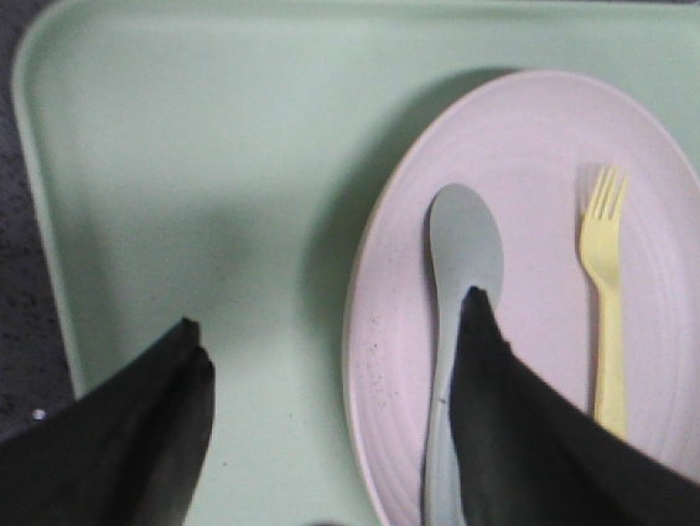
Query: Of point 86,278 and point 473,400, which one is farther from the camera?
(1) point 473,400 (2) point 86,278
Result: 2
Query: Please give distance of point 473,400 from point 86,278.
(1) 13 centimetres (2) 28 centimetres (3) 6 centimetres (4) 61 centimetres
Result: 1
Query: depth of point 99,215
(1) 36 centimetres (2) 71 centimetres (3) 19 centimetres
Result: 3
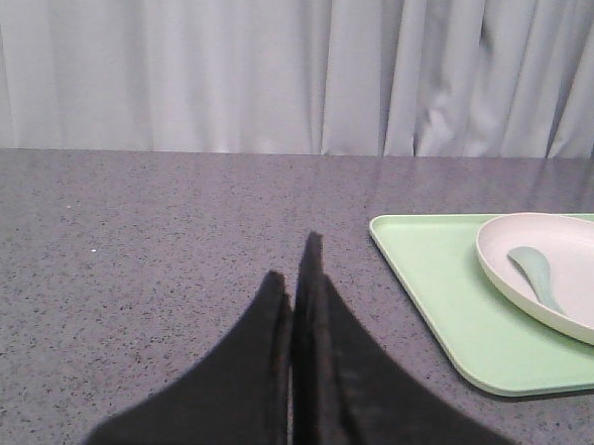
Query: Of point 533,251 and point 91,37, which one is farther from the camera?
(1) point 533,251 (2) point 91,37
Result: 2
Query: Please give distance of point 533,251 from point 115,30.
(1) 58 centimetres (2) 90 centimetres (3) 38 centimetres (4) 24 centimetres
Result: 1
Query: depth of point 115,30
(1) 65 centimetres (2) 108 centimetres
Result: 1
